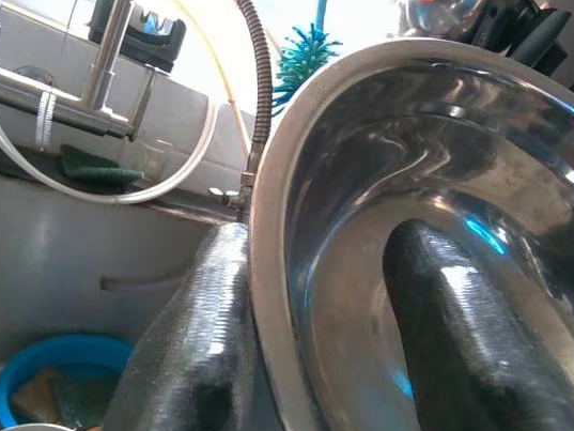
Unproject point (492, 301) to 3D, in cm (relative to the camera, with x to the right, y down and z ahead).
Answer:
(3.1, 1.3, 6.3)

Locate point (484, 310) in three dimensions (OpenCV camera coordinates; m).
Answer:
(0.029, 0.014, 0.061)

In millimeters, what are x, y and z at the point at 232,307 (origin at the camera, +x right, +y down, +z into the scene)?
(-9, 14, 66)

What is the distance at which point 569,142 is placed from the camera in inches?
5.59

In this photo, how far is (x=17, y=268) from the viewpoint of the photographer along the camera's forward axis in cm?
41.8

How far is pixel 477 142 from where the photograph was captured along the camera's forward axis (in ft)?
0.477

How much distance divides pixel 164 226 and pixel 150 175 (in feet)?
0.187

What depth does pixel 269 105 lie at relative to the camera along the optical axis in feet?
1.107

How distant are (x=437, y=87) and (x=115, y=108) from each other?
0.376 metres

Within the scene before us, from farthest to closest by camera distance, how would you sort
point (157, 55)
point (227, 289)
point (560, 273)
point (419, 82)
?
point (157, 55)
point (560, 273)
point (419, 82)
point (227, 289)

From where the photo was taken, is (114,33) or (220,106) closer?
(114,33)

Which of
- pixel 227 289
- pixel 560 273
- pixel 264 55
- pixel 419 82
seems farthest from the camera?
pixel 264 55

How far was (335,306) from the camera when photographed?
12.1 cm

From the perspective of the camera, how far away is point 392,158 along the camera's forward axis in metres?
0.139

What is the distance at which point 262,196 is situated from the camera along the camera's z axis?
0.260ft

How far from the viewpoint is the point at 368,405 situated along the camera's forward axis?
10.9 cm

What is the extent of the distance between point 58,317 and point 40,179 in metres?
0.163

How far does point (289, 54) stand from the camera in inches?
14.23

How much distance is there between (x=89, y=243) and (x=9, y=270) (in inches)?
2.96

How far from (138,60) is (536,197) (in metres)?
0.415

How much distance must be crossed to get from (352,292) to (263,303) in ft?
0.202

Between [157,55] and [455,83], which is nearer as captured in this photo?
[455,83]

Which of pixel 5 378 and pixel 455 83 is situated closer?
pixel 455 83
